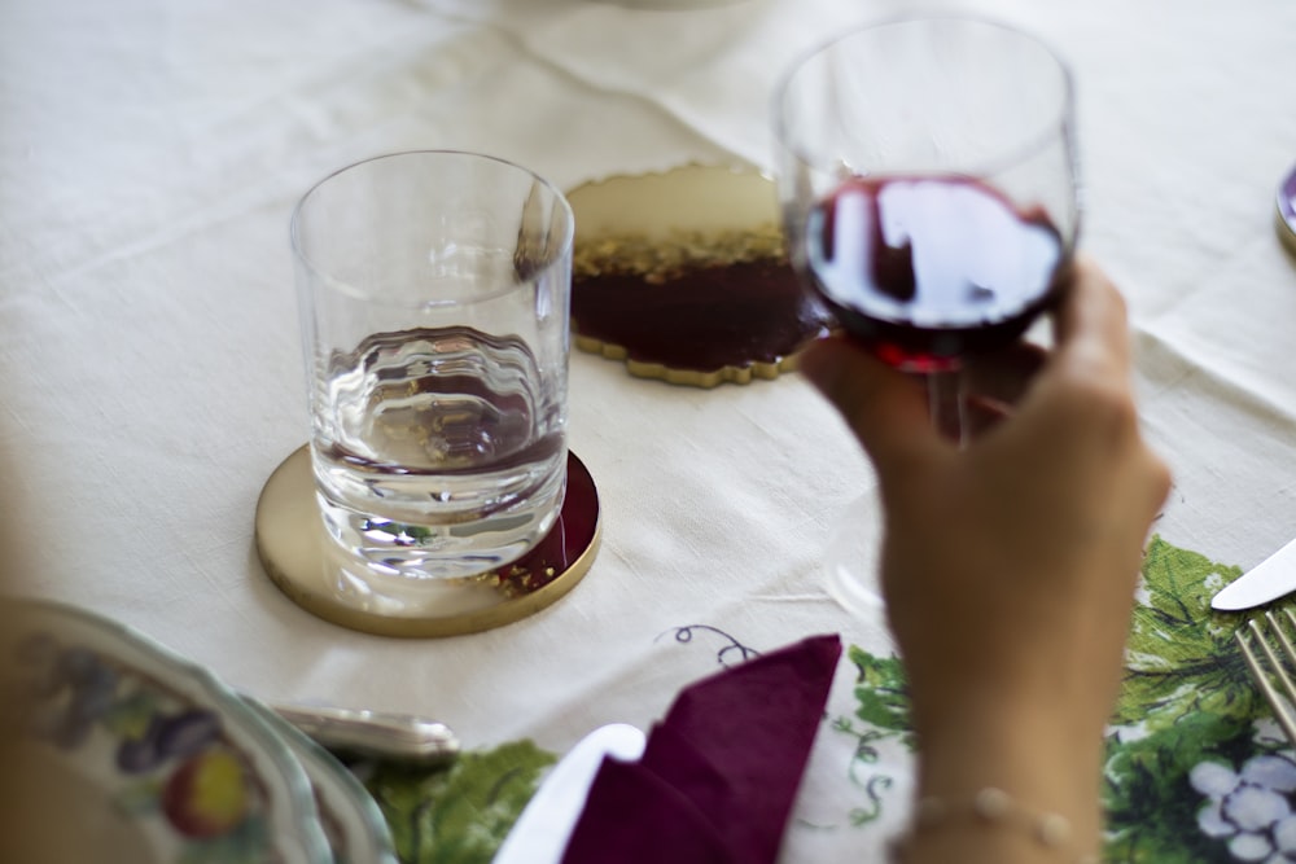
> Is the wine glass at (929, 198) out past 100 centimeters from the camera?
No
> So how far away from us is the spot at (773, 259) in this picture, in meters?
0.719 meters
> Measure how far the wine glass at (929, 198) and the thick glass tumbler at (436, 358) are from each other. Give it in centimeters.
14.9 centimeters
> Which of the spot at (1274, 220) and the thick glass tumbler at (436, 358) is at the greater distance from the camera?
The spot at (1274, 220)
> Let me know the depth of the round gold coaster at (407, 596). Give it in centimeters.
59.5 centimeters
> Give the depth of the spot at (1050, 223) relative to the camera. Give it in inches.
20.6 inches
